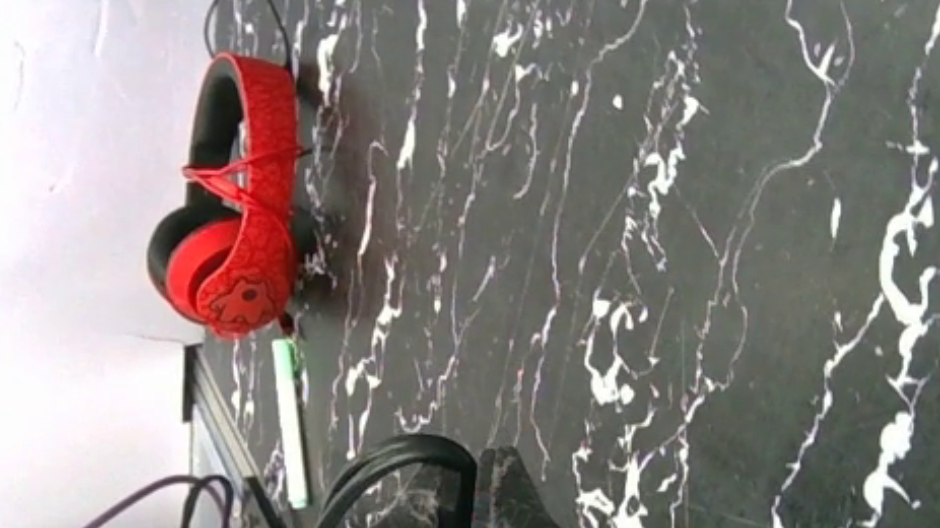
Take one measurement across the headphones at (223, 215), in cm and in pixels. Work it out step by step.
Real size ≈ 18.1 cm
Edges: (218, 335), (232, 55)
Size in the image = sqrt((232 - 218)^2 + (335 - 55)^2) = 280 px
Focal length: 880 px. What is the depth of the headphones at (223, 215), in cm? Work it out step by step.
Depth = focal length * real size / size in the image = 880 * 18.1 / 280 = 56.9 cm
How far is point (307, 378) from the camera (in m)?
0.619
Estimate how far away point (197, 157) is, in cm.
65.2
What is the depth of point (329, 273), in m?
0.564
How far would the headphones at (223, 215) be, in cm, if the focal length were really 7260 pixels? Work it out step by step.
Depth = focal length * real size / size in the image = 7260 * 18.1 / 280 = 469.3 cm
